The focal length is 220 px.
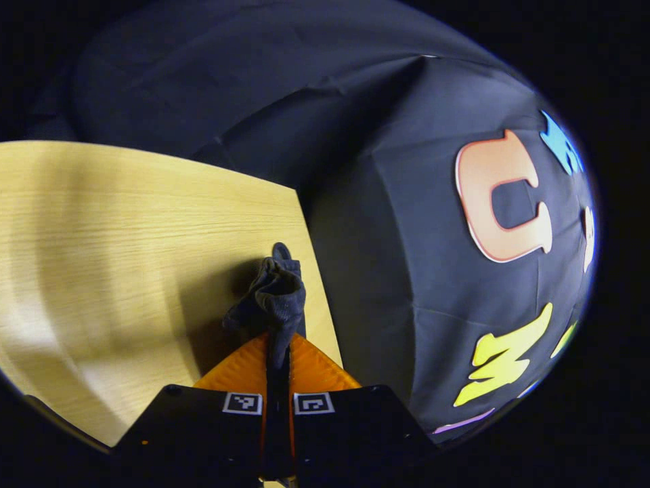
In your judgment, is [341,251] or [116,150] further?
[341,251]

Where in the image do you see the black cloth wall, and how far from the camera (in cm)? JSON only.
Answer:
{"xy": [405, 237], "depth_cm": 39.9}

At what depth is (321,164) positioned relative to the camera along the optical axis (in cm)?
46.8

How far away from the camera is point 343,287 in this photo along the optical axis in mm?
468

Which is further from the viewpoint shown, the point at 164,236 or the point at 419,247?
the point at 419,247

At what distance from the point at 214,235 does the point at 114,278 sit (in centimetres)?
13.9

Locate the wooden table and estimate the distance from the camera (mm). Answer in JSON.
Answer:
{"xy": [107, 257], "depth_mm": 105}

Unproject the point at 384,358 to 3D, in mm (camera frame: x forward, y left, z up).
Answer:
(462, -166, -317)

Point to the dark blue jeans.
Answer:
(273, 298)

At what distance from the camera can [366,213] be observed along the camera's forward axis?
417mm

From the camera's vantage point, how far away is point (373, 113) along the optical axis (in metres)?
0.39

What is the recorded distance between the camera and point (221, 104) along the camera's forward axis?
39.2cm

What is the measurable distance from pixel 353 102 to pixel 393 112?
0.10 metres

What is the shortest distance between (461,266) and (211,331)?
17.52 inches

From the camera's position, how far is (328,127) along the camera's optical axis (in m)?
0.45

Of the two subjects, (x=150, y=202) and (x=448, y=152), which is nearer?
(x=150, y=202)

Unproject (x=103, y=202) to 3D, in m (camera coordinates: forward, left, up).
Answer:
(0.106, 0.180, 0.043)

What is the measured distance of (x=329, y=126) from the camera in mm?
444

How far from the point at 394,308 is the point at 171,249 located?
425 millimetres

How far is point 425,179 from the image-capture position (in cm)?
37.7
